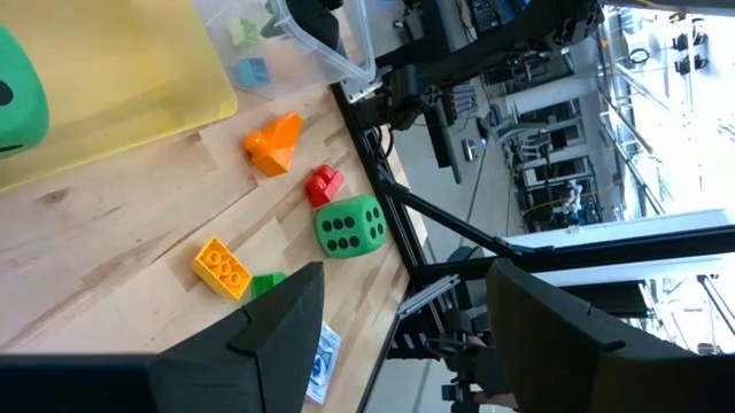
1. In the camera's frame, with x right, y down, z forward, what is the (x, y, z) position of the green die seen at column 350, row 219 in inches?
(-1.1, 0.5, 20.6)
